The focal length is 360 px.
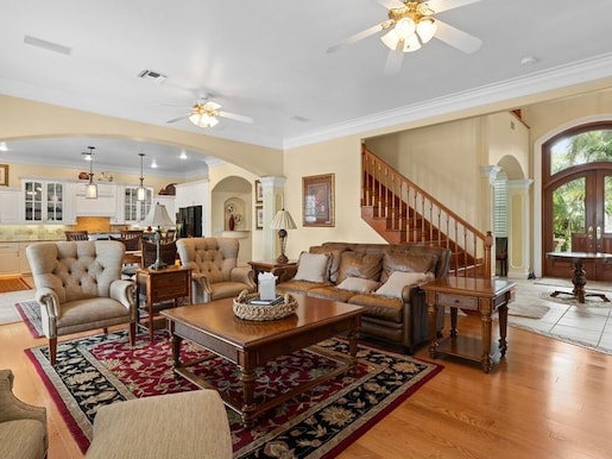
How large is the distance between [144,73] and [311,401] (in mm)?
3618

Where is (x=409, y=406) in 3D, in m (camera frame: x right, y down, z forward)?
(0.72, 1.23, 2.48)

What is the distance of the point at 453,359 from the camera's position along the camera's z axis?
3284 millimetres

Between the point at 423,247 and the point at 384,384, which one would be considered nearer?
the point at 384,384

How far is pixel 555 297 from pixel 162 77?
6646mm

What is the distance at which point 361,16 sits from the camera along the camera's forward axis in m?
2.79

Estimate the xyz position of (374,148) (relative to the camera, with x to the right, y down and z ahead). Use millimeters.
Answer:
(1368, -1604, 6983)

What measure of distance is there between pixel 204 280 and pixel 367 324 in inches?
80.1

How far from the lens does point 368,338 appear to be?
383cm

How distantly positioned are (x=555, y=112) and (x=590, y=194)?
1988 millimetres

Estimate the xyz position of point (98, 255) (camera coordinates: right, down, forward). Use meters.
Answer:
(-2.25, 0.28, 3.96)

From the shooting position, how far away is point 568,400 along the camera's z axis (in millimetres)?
2524

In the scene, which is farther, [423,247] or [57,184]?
[57,184]

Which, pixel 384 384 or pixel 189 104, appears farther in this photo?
pixel 189 104

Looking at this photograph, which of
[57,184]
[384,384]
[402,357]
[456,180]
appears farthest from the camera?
[57,184]

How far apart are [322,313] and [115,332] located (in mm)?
2707

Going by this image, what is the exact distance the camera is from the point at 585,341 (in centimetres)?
369

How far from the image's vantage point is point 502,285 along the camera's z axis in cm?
324

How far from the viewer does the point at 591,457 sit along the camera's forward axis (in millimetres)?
1924

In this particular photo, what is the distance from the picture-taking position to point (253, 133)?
20.6 ft

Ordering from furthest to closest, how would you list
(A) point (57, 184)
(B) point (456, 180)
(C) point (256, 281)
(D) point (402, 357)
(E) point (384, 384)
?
(A) point (57, 184) → (B) point (456, 180) → (C) point (256, 281) → (D) point (402, 357) → (E) point (384, 384)

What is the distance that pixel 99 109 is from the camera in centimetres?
472

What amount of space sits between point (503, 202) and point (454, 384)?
6982 millimetres
